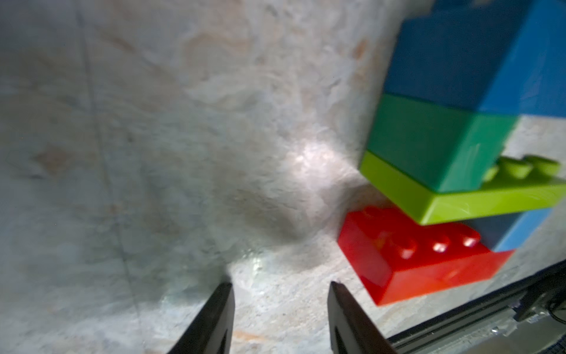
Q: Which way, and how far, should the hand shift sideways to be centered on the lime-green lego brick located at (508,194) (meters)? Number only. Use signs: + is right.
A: 0.072
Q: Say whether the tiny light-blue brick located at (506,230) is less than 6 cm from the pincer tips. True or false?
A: False
